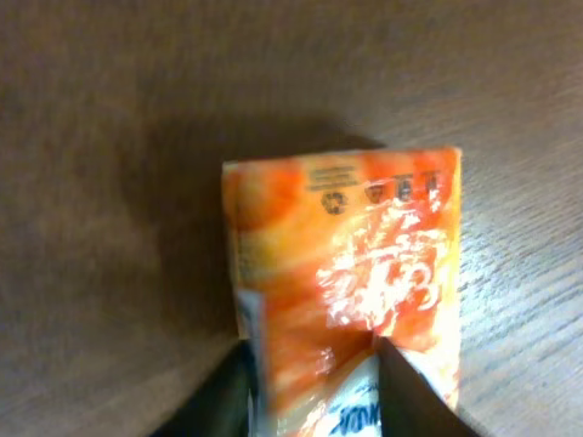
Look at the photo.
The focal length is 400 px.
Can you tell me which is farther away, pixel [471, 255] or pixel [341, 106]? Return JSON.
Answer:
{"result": "pixel [471, 255]"}
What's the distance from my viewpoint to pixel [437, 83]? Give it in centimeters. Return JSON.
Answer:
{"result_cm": 11.9}
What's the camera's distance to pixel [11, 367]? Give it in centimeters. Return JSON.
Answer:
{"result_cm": 9.0}
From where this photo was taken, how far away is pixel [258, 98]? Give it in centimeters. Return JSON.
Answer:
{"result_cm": 10.1}
